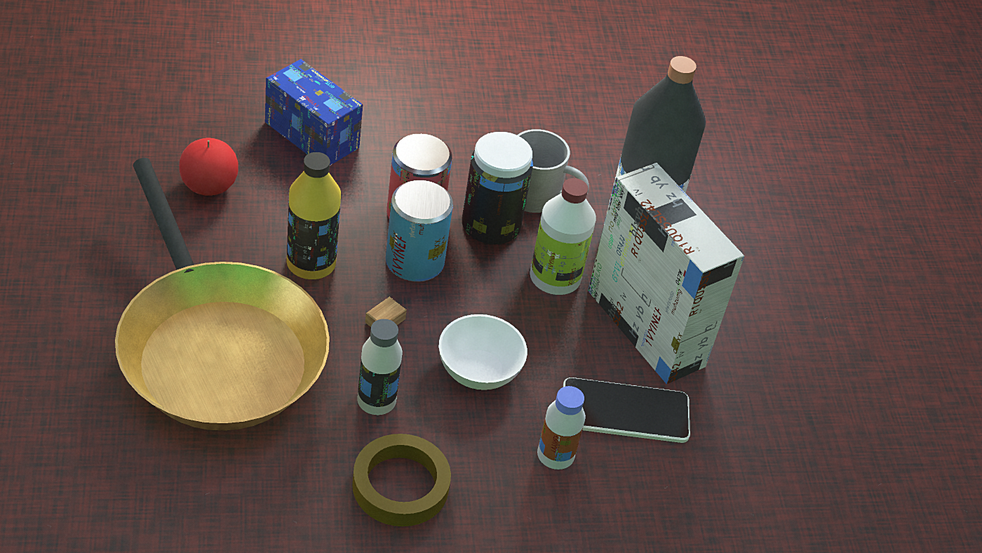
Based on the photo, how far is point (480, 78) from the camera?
2.208 meters

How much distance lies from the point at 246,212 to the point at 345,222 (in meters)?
0.125

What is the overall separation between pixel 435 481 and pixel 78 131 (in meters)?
0.707

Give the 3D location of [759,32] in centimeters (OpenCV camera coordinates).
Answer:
(40.8, -37.0, 236.2)

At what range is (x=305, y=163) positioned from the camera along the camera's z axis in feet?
5.908

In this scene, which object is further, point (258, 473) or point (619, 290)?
point (619, 290)

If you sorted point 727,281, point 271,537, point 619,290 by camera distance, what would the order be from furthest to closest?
point 619,290, point 727,281, point 271,537

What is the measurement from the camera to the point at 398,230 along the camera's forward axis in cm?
187.2

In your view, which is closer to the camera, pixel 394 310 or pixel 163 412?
pixel 163 412

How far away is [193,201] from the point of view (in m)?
1.975

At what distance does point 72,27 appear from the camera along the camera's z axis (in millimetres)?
2175

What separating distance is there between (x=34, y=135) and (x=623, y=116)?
2.618ft

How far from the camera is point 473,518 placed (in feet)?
5.576

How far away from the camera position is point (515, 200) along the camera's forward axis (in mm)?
1930

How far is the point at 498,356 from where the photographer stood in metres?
1.854

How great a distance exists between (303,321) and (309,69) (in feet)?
1.298

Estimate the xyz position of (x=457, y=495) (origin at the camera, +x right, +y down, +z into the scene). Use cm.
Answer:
(-3.7, 24.2, 171.8)
